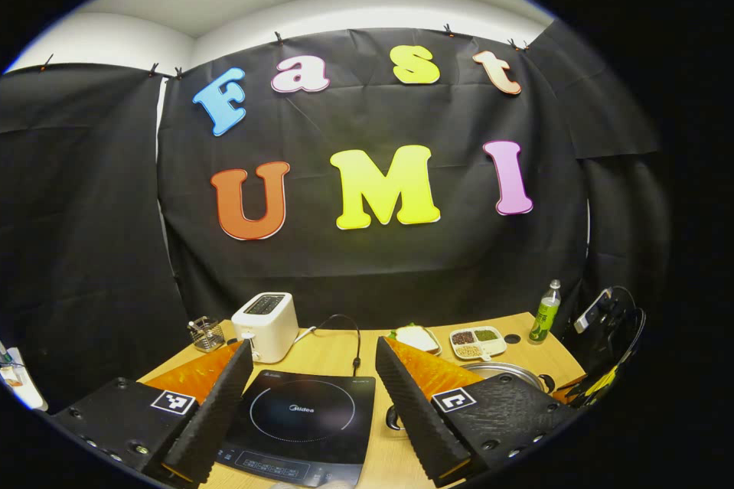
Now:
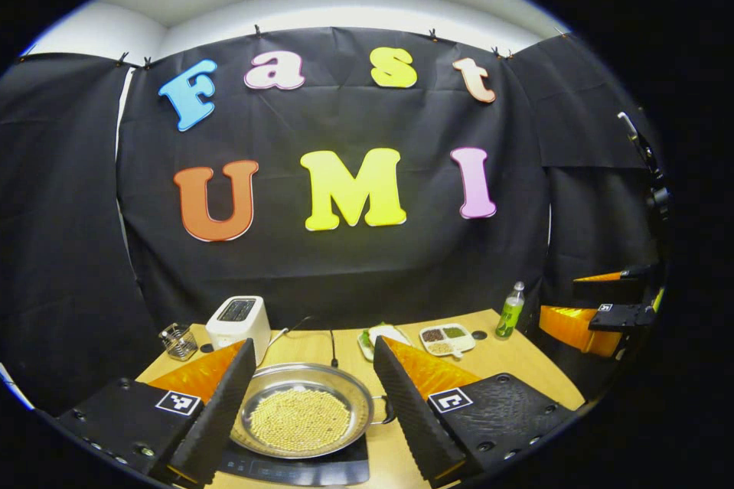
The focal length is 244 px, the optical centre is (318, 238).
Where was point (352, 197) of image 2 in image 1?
[383, 195]
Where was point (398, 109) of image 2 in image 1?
[425, 106]
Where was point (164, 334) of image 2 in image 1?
[192, 325]
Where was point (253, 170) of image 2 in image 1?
[285, 170]
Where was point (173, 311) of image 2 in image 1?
[207, 305]
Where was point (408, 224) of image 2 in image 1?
[442, 222]
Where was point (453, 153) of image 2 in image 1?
[485, 147]
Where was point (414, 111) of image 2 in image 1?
[441, 107]
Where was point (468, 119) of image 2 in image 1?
[497, 112]
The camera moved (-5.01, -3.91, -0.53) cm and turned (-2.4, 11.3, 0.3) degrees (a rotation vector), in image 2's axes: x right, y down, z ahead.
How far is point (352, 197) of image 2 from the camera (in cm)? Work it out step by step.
Same point in image 1: (383, 195)
Lens distortion: too large to triangulate
Estimated depth ≈ 76.7 cm
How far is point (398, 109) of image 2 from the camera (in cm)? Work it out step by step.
Same point in image 1: (425, 106)
Lens distortion: too large to triangulate
Estimated depth ≈ 70.3 cm
